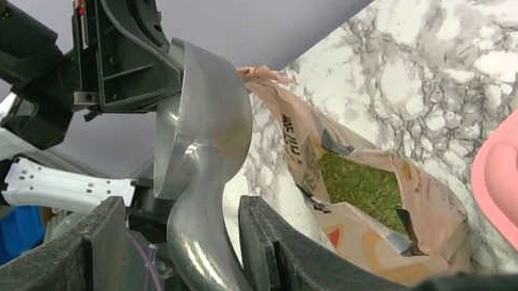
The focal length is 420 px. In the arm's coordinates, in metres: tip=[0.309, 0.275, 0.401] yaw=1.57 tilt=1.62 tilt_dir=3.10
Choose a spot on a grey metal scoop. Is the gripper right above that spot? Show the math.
Grey metal scoop: at (203, 120)
Going straight down, the gripper lands at: (182, 200)
Offset right in the image ≈ 0.003 m
Offset up in the image ≈ 0.047 m
Image right, in the arm's axes = (cos(yaw), sin(yaw)) = (cos(1.57), sin(1.57)) = (0.001, 1.000)
Image up, in the arm's axes = (-sin(yaw), cos(yaw)) = (-1.000, 0.001)
Move = offset right × image right + offset up × image up = 0.003 × (0.001, 1.000) + 0.047 × (-1.000, 0.001) = (-0.047, 0.003) m
Goal = tip + move = (0.309, 0.275) + (-0.047, 0.003) = (0.262, 0.278) m
Distance to move = √((-0.047)² + 0.003²) = 0.047 m
Lined up (within 0.02 m)? 0.047 ≥ 0.02, so no
